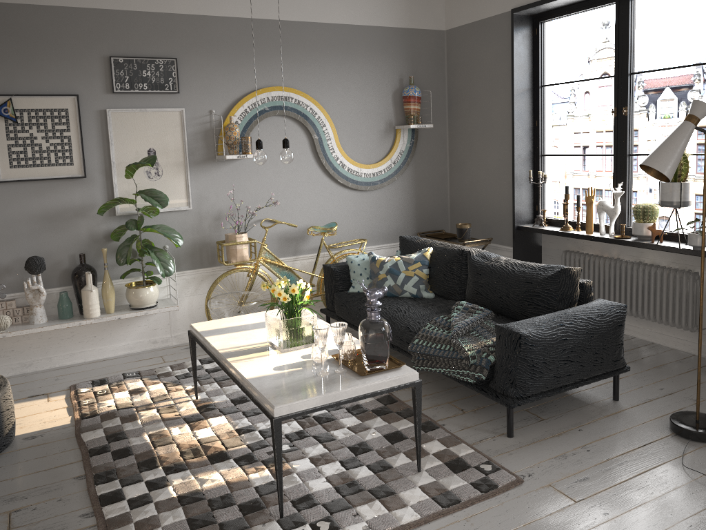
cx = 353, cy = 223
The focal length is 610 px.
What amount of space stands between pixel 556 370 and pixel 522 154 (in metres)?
2.52

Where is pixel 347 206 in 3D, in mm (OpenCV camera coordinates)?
(-54, -153, 5623)

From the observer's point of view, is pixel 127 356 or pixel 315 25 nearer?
pixel 127 356

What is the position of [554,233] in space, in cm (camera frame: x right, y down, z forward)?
(164, 8, 497)

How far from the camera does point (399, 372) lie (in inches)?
111

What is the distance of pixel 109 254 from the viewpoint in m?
4.68

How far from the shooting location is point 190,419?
351cm

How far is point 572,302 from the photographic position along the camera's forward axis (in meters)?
3.61

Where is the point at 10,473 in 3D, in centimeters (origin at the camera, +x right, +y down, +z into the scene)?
(-171, 125, 305)

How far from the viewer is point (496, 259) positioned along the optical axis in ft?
13.5

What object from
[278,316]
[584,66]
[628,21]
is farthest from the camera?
[584,66]

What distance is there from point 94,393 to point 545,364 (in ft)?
9.26

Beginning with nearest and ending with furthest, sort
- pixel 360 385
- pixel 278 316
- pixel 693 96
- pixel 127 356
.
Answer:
pixel 360 385 → pixel 278 316 → pixel 127 356 → pixel 693 96

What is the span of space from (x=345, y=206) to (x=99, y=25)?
8.15ft

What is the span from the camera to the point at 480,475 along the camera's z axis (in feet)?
9.24

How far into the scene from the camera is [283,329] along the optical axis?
312 centimetres

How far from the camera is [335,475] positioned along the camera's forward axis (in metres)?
2.88

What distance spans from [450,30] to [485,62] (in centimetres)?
63

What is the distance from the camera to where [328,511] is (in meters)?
2.58

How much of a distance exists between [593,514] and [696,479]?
590 millimetres

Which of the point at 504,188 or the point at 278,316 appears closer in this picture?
the point at 278,316

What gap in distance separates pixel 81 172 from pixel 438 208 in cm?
330

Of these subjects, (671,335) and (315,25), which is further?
(315,25)
